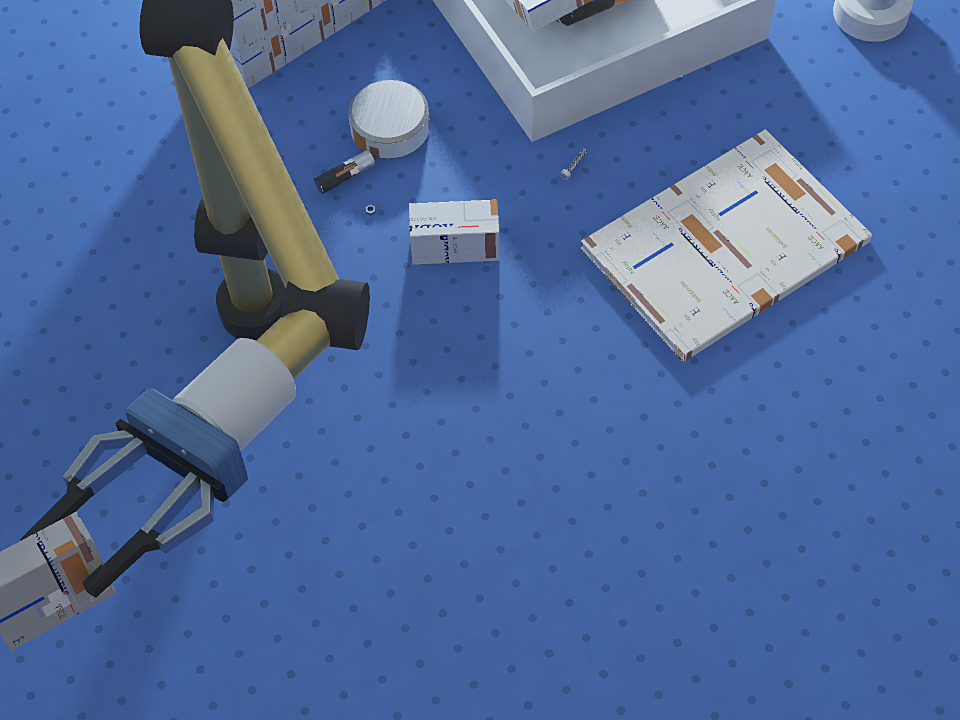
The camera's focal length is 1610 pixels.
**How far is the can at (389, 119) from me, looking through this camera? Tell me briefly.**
Somewhere near 5.5ft.

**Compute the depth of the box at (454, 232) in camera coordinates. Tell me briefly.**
The box at (454, 232) sits about 5.2ft away.

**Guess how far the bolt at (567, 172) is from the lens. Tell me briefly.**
The camera is 5.5ft from the bolt at (567, 172).

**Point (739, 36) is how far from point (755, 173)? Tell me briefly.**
approx 0.6ft

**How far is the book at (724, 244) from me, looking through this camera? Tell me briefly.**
About 5.3ft from the camera.

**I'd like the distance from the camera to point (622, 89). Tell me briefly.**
5.6ft from the camera.

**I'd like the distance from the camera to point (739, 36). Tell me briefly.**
It's 5.7ft away.

